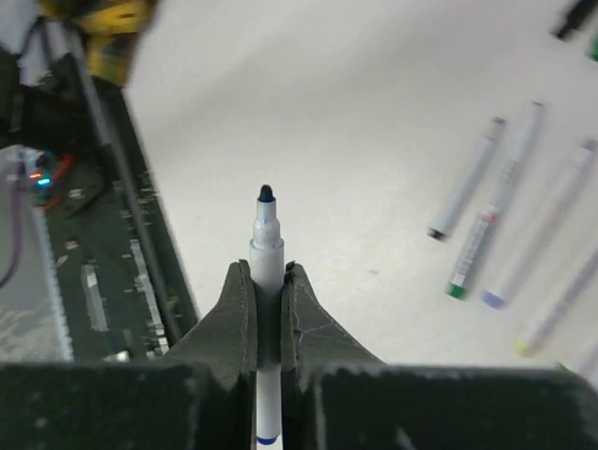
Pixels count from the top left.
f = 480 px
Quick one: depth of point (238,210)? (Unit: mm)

397 millimetres

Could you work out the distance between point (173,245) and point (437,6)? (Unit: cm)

28.6 centimetres

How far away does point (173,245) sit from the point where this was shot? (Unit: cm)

42.6 centimetres

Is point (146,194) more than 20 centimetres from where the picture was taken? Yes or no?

Yes

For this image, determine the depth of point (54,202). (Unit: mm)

503 millimetres

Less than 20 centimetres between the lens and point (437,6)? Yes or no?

No

